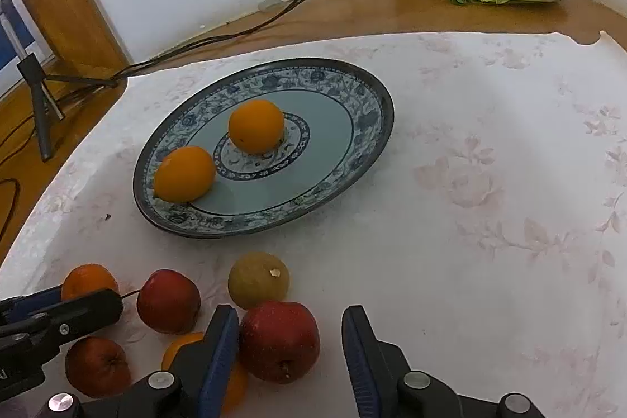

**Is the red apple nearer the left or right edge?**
left

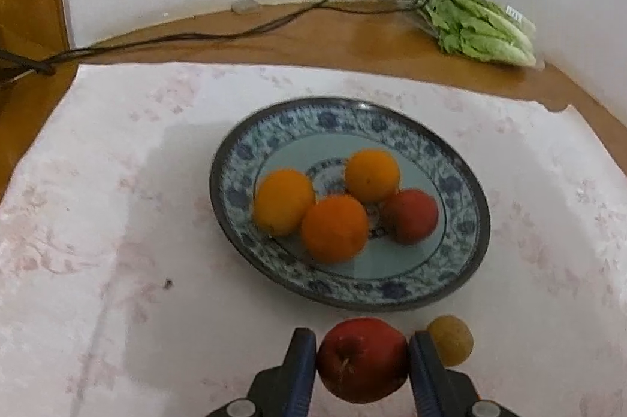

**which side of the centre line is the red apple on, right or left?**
right

